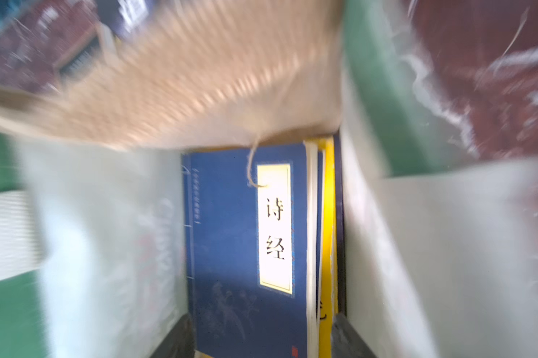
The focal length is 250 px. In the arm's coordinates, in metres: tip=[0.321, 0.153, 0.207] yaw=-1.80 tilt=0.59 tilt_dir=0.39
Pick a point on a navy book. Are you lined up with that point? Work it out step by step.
Navy book: at (253, 230)
Spot straight below the gripper: (305, 262)
Offset right in the picture ≈ -0.046 m
Offset up in the picture ≈ 0.017 m
Picture right, in the arm's axes = (cos(yaw), sin(yaw)) = (cos(-1.80), sin(-1.80)) = (-0.227, -0.974)
Picture up, in the arm's axes = (-sin(yaw), cos(yaw)) = (0.974, -0.227)
Move = offset right * picture right + offset up * picture up = -0.046 * (-0.227, -0.974) + 0.017 * (0.974, -0.227) = (0.027, 0.041) m
Target = tip + move = (0.321, 0.153) + (0.027, 0.041) = (0.348, 0.194) m
Length of the move = sqrt(0.027^2 + 0.041^2) = 0.049 m
Lined up (within 0.02 m)? 0.049 >= 0.02, so no
